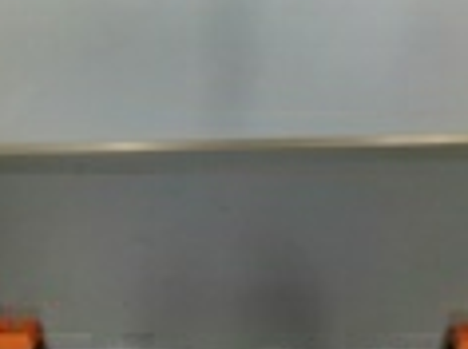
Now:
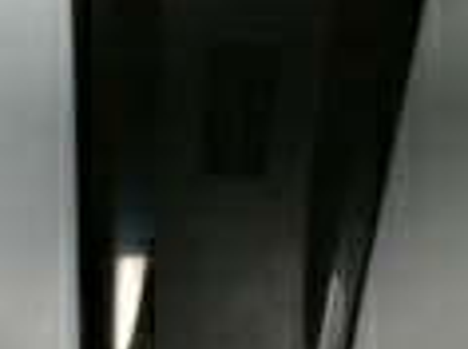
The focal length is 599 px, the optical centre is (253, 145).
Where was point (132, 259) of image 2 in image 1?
out of view
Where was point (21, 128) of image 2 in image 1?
out of view
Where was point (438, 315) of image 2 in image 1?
out of view
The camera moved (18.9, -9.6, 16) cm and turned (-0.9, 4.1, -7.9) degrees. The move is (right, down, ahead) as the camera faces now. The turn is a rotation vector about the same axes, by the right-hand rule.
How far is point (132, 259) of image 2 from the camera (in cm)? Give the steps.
Match in image 1: out of view, so can't triangulate
Depth ≈ 6.8 cm
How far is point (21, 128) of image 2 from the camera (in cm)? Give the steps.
Match in image 1: out of view, so can't triangulate
Depth ≈ 12.5 cm
